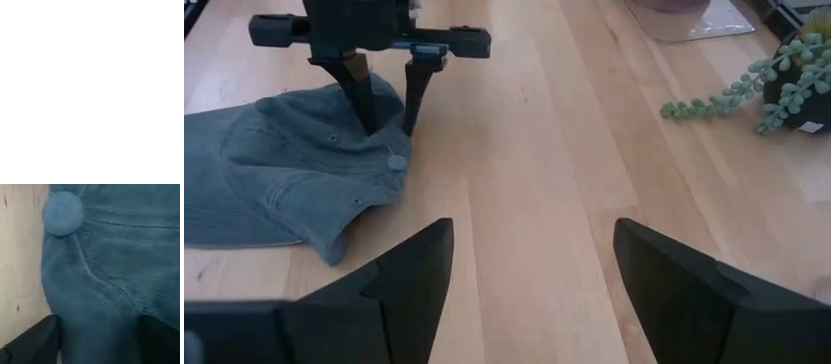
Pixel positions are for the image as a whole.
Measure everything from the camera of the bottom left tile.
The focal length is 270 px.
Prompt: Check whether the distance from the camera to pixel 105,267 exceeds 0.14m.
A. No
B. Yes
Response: A

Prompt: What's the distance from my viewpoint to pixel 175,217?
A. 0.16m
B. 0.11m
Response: B

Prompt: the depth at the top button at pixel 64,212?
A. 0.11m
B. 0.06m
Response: A

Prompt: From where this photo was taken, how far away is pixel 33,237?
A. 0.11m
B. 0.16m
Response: A

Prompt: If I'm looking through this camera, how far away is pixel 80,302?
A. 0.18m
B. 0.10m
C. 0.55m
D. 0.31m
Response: B

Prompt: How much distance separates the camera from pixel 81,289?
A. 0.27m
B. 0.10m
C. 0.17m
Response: B

